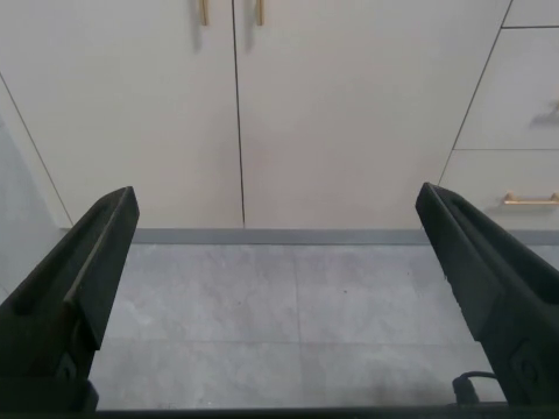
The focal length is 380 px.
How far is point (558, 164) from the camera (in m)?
0.76
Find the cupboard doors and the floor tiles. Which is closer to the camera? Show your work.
Cupboard doors: pixel (347, 105), depth ≈ 67.6 cm
Floor tiles: pixel (276, 304), depth ≈ 89.9 cm
Depths: 67.6 < 89.9
Closer to the camera: cupboard doors
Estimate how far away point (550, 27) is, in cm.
57.6
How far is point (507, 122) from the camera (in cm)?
69.2
